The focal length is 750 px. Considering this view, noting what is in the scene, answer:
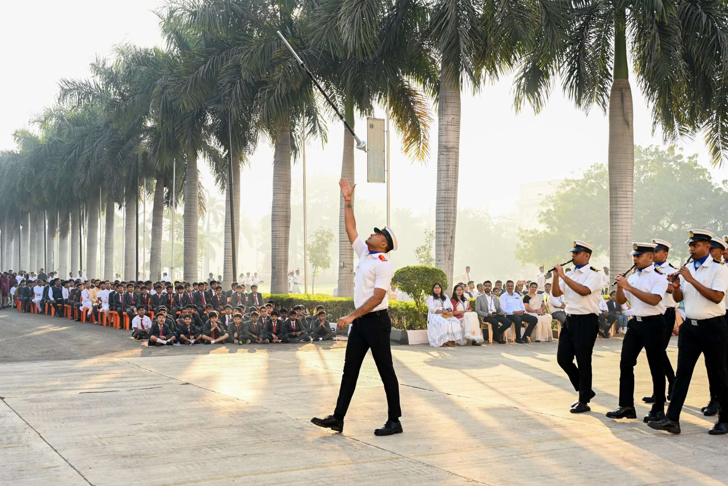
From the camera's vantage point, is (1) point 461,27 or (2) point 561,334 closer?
(2) point 561,334

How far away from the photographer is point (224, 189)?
3672cm

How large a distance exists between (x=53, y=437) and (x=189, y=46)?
27.8 metres

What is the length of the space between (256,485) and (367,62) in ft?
58.4

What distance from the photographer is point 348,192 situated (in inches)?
322

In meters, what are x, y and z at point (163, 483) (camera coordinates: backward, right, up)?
(-5.65, -1.52, -1.82)

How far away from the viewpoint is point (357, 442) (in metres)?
7.08

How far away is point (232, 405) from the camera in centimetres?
909

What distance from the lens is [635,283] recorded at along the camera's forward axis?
27.7 feet

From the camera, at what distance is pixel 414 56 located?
71.5 feet

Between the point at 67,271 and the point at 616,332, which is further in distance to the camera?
the point at 67,271

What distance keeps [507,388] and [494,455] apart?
416 centimetres

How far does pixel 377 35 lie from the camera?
2042 centimetres

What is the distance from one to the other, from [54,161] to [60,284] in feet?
60.6

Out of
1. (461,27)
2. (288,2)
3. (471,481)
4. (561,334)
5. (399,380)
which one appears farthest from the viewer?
(288,2)

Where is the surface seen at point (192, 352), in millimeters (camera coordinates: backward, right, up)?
(-16250, -3748, -2390)

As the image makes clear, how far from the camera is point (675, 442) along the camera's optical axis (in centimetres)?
706

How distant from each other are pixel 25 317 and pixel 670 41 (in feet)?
85.4

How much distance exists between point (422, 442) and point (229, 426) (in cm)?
207

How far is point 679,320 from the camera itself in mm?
17359

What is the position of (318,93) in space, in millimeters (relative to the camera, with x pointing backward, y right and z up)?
(-26719, -1628, 5345)

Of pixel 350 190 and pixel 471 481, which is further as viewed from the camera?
pixel 350 190

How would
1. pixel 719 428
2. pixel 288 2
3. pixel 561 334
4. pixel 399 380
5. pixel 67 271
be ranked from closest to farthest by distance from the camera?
pixel 719 428, pixel 561 334, pixel 399 380, pixel 288 2, pixel 67 271
